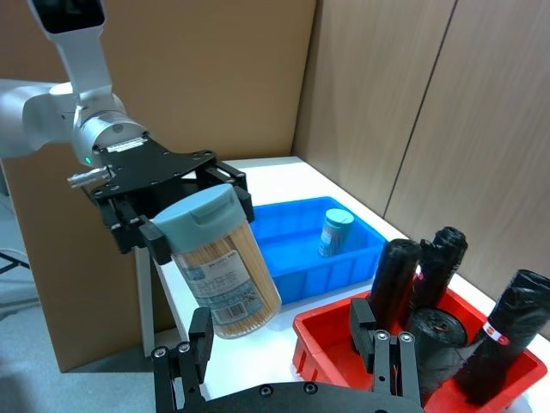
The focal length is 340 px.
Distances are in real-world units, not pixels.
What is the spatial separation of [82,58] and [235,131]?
67.7 centimetres

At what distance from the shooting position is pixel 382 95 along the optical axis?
2.370 ft

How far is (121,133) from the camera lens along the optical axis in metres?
0.286

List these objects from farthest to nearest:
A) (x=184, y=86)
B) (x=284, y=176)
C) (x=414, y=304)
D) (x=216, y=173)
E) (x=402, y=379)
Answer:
(x=284, y=176) → (x=184, y=86) → (x=414, y=304) → (x=216, y=173) → (x=402, y=379)

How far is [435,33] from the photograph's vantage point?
1.972ft

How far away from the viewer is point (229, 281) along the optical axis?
183mm

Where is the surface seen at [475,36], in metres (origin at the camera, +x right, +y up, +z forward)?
(0.329, 0.277, 0.545)

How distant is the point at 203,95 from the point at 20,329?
3.198 feet

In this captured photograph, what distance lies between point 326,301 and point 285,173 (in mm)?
468

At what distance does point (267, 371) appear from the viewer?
404 mm

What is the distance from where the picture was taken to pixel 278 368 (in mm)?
408

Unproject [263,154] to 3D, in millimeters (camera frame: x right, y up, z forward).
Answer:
(-29, 156, 1005)

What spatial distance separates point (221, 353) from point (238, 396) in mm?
329

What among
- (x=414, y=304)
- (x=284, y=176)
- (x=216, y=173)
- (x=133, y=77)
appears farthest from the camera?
(x=284, y=176)

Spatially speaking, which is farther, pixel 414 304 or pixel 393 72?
pixel 393 72

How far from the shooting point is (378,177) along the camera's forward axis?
2.514ft

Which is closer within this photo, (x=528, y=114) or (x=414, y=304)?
(x=414, y=304)

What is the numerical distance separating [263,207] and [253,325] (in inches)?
16.06

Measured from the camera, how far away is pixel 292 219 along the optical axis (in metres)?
0.640

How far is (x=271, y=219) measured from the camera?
61.7 centimetres

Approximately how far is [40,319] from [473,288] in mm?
1278

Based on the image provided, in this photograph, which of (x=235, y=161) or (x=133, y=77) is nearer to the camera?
(x=133, y=77)

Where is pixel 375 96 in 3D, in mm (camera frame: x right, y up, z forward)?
(224, 242, 741)
